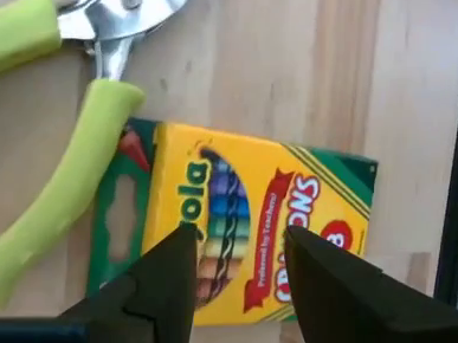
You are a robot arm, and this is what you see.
Relative to the gripper, where exactly is the yellow-green crayon box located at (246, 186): left/right, above/below, ahead/behind? -> right 0.003 m, up 0.008 m, forward 0.022 m
